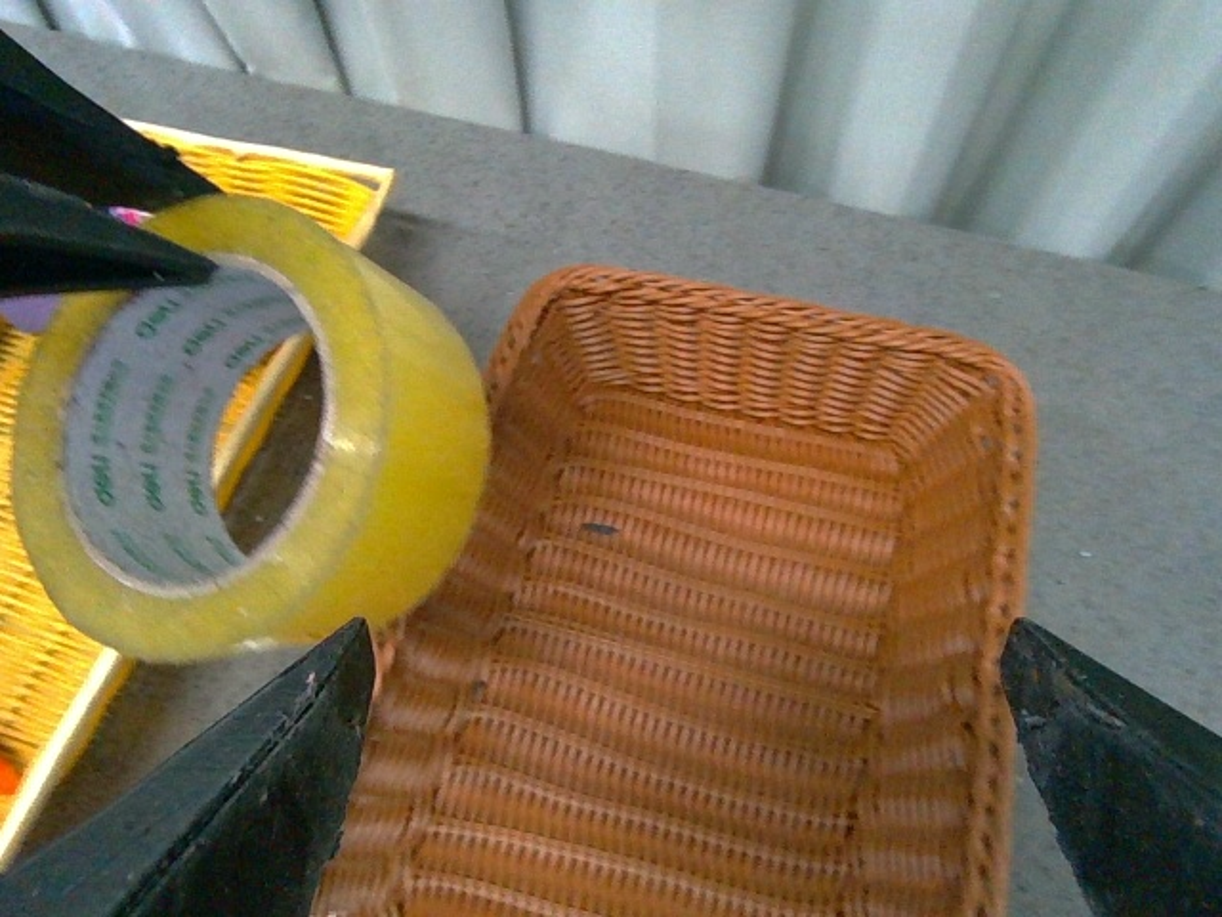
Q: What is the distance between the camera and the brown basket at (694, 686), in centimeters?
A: 33.7 cm.
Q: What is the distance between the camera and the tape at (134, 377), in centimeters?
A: 20.1 cm.
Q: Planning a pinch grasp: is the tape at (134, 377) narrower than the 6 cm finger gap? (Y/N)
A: N.
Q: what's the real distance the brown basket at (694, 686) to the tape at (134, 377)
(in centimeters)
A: 24.5 cm.
